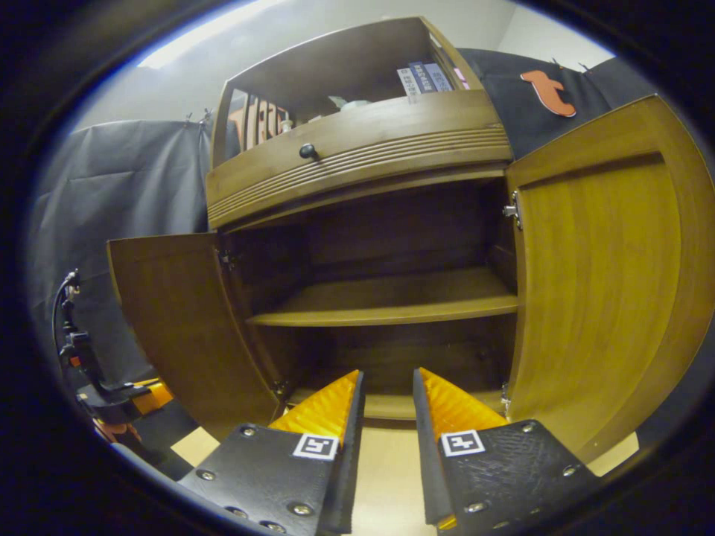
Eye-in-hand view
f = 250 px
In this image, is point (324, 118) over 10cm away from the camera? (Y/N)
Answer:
Y
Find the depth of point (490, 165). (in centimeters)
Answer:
It's 24.5cm away.
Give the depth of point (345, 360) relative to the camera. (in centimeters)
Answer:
Approximately 71.3cm.
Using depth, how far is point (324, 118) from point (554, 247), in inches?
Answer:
Straight line: 14.0in.
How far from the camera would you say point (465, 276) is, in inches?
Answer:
About 19.7in.
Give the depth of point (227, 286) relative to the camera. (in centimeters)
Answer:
Maybe 43.4cm.
